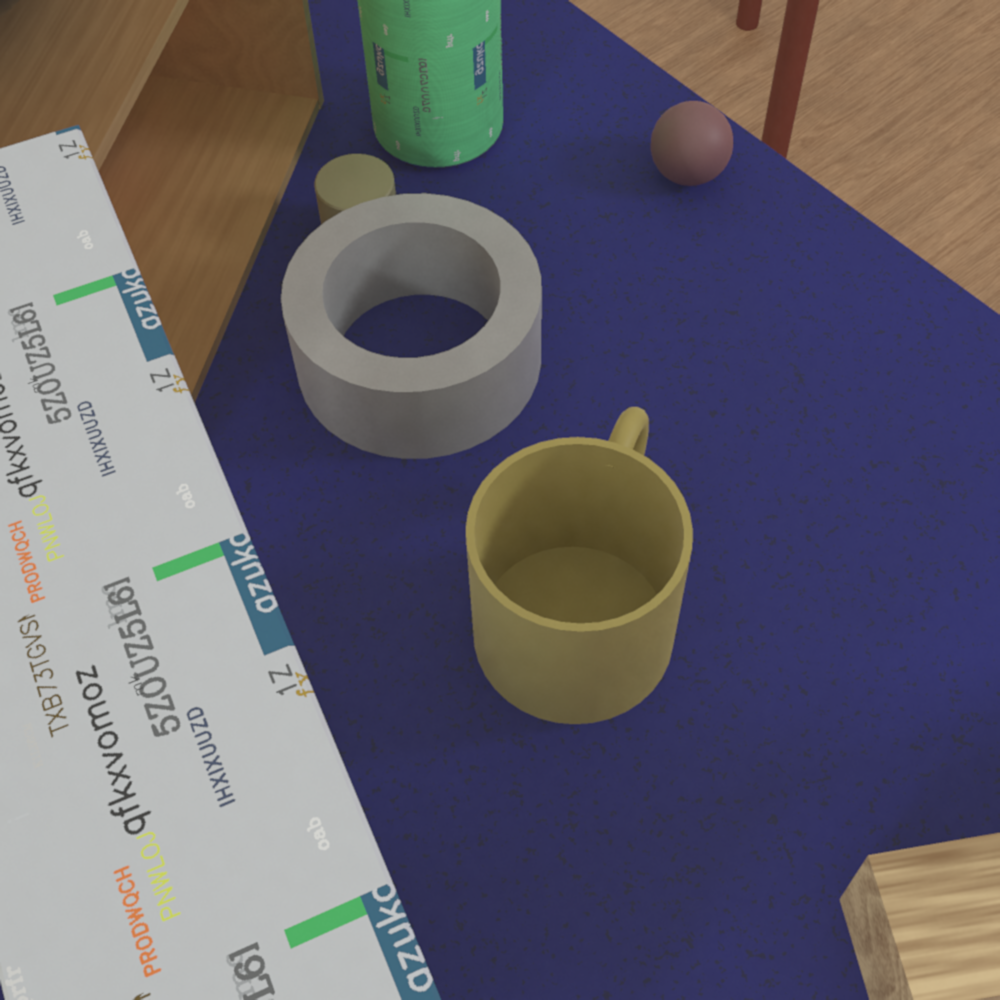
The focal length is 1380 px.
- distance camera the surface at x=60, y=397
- 262 mm
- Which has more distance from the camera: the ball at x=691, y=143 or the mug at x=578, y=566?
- the ball
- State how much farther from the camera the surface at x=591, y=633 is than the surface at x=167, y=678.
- 237 mm
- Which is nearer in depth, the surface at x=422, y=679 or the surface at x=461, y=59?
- the surface at x=422, y=679
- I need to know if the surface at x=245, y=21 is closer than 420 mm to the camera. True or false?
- false
